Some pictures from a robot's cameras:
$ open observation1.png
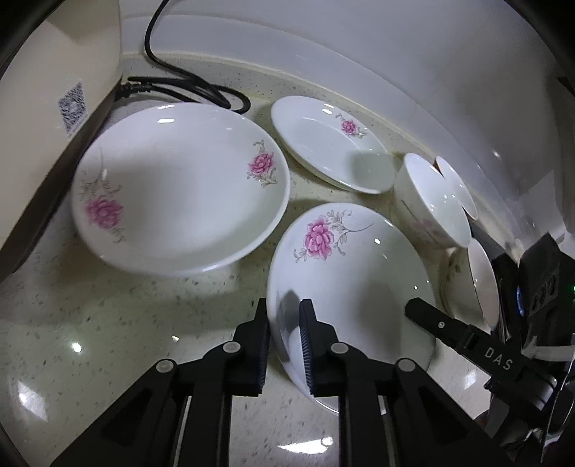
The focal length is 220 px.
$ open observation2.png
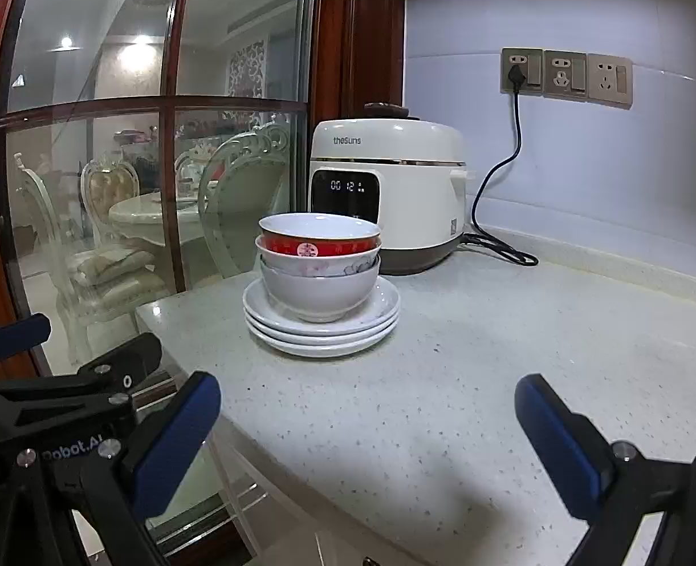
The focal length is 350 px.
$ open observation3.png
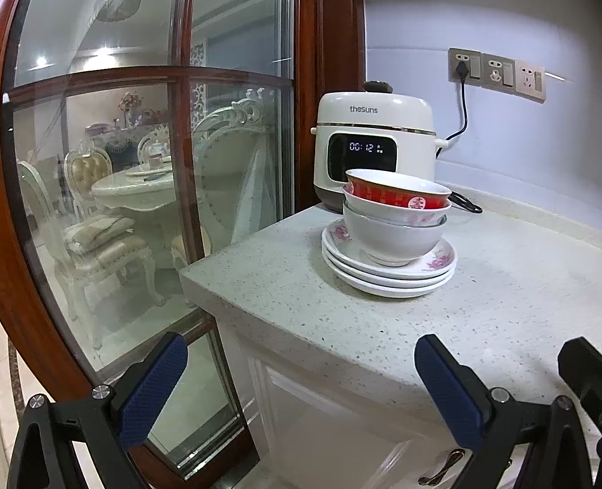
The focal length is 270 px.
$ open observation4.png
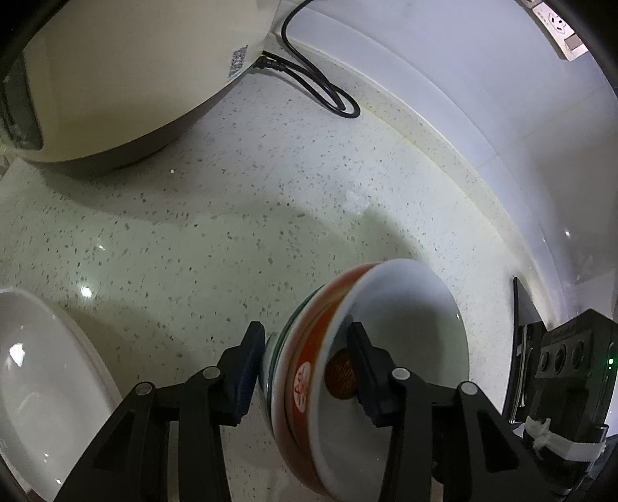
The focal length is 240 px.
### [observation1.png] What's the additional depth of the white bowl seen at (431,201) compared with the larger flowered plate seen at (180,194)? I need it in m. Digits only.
0.09

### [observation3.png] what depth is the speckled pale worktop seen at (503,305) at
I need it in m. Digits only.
0.20

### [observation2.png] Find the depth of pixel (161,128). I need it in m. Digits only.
0.41

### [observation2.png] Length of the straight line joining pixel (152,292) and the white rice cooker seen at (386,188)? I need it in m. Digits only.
0.36

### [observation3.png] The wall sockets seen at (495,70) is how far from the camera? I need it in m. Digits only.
0.37

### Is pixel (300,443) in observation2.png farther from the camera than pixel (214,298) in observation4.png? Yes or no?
yes

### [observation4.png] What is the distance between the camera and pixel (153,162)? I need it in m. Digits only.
0.12

